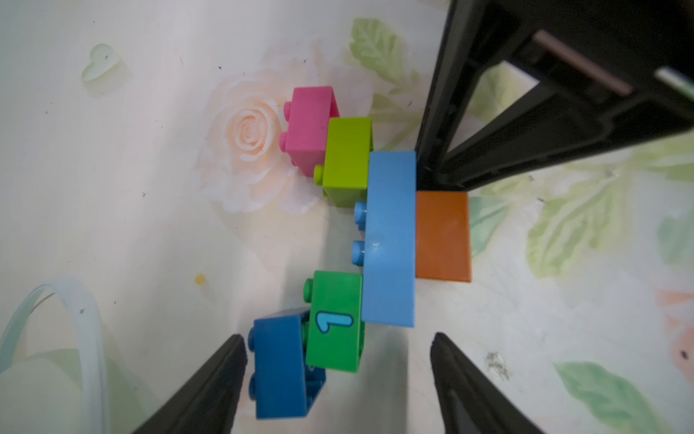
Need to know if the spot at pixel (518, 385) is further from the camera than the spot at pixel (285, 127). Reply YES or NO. NO.
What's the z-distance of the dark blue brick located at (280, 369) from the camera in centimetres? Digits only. 9.5
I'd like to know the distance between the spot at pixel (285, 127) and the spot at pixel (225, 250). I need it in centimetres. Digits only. 7.8
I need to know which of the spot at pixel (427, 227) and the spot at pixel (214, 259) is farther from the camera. spot at pixel (214, 259)
